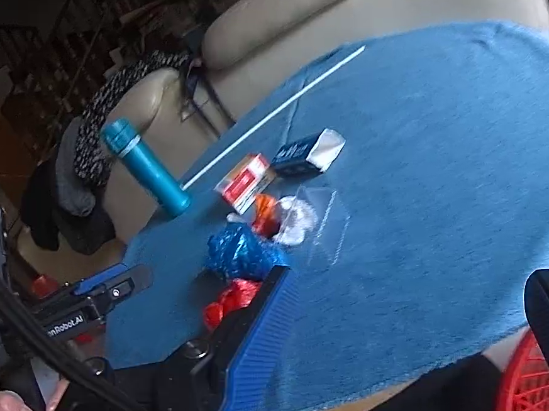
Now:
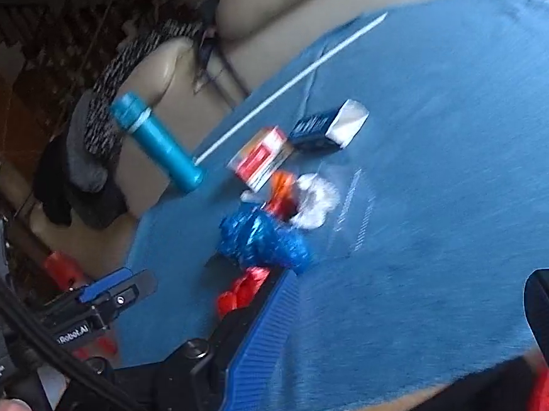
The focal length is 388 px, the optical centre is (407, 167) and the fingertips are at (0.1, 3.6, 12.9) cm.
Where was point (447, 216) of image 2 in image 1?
[417, 230]
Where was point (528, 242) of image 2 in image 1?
[490, 250]
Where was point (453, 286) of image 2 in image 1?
[421, 292]
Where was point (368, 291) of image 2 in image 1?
[344, 300]
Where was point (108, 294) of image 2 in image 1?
[104, 286]
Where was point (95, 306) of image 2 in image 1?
[91, 297]
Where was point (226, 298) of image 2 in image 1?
[213, 308]
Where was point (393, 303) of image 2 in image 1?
[367, 310]
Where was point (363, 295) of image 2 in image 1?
[339, 304]
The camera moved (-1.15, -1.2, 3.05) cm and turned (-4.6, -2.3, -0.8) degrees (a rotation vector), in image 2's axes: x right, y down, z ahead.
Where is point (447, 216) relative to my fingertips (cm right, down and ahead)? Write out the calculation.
In image 1: (417, 230)
Lens distortion: small
Without the rotation = (417, 230) rotated by (4.6, 2.3, 0.8) degrees = (432, 199)
Disparity in y = 199 − 216 = -17 px
Pixels from centre = 199 − 167 = 32 px
Depth = (focal length × move down − pixels from centre × move ahead) / disparity = (388 × (-1.2) − 32 × 3.05) / (-17) = (-465.6 − 97.6) / (-17) = -563.2 / (-17) = 33.1 cm
Right of the camera = (x − centre x) × depth / focal length = (447 − 407) × 33.1 / 388 = 3.4 cm
Down from the camera = (y − centre y) × depth / focal length = (216 − 167) × 33.1 / 388 = 4.2 cm
From the fingertips = (right, down, depth) − fingertips = (3.4, 4.2, 33.1) − (0.1, 3.6, 12.9) = (3.3, 0.6, 20.2) cm
Would closing now pinch that exact spot? no
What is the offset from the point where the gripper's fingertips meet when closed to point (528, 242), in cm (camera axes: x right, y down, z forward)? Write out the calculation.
In image 1: (490, 250)
Lens distortion: too large to triangulate
Estimated depth ≈ 27.5 cm
Right of the camera ≈ 9.0 cm
Down from the camera ≈ 5.6 cm
From the fingertips = (right, down, depth) − fingertips = (9.0, 5.6, 27.5) − (0.1, 3.6, 12.9) = (8.9, 2.0, 14.6) cm
Would closing now pinch that exact spot? no
